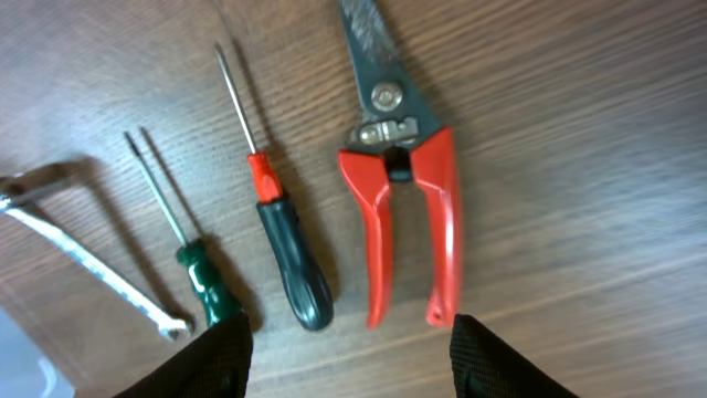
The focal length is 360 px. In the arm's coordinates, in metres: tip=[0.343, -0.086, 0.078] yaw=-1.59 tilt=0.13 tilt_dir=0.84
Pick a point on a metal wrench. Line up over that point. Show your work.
Metal wrench: pixel (20, 209)
Going straight down, the gripper lands at: (366, 220)
Error right in the picture ~ -0.171 m
Error up in the picture ~ -0.001 m
Picture right, in the arm's axes = (cos(yaw), sin(yaw)) = (cos(-1.59), sin(-1.59)) = (-0.019, -1.000)
Picture up, in the arm's axes = (-sin(yaw), cos(yaw)) = (1.000, -0.019)
Move = error right * picture right + error up * picture up = -0.171 * (-0.019, -1.000) + (-0.001) * (1.000, -0.019) = (0.002, 0.171) m
Goal = tip + move = (0.343, -0.086) + (0.002, 0.171) = (0.345, 0.085) m
Length of the move = sqrt(0.002**2 + 0.171**2) = 0.171 m
Lined up to begin with (within 0.02 m)? 0.171 >= 0.02, so no
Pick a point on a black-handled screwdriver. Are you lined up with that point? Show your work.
Black-handled screwdriver: pixel (305, 285)
Going straight down, the gripper lands at: (366, 220)
Error right in the picture ~ -0.030 m
Error up in the picture ~ -0.038 m
Picture right, in the arm's axes = (cos(yaw), sin(yaw)) = (cos(-1.59), sin(-1.59)) = (-0.019, -1.000)
Picture up, in the arm's axes = (-sin(yaw), cos(yaw)) = (1.000, -0.019)
Move = error right * picture right + error up * picture up = -0.030 * (-0.019, -1.000) + (-0.038) * (1.000, -0.019) = (-0.037, 0.031) m
Goal = tip + move = (0.343, -0.086) + (-0.037, 0.031) = (0.306, -0.055) m
Length of the move = sqrt((-0.037)**2 + 0.031**2) = 0.048 m
Lined up (within 0.02 m)? 0.048 >= 0.02, so no
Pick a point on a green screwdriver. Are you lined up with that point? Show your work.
Green screwdriver: pixel (222, 305)
Going straight down, the gripper lands at: (366, 220)
Error right in the picture ~ -0.079 m
Error up in the picture ~ -0.059 m
Picture right, in the arm's axes = (cos(yaw), sin(yaw)) = (cos(-1.59), sin(-1.59)) = (-0.019, -1.000)
Picture up, in the arm's axes = (-sin(yaw), cos(yaw)) = (1.000, -0.019)
Move = error right * picture right + error up * picture up = -0.079 * (-0.019, -1.000) + (-0.059) * (1.000, -0.019) = (-0.057, 0.080) m
Goal = tip + move = (0.343, -0.086) + (-0.057, 0.080) = (0.286, -0.006) m
Length of the move = sqrt((-0.057)**2 + 0.080**2) = 0.098 m
Lined up (within 0.02 m)? 0.098 >= 0.02, so no
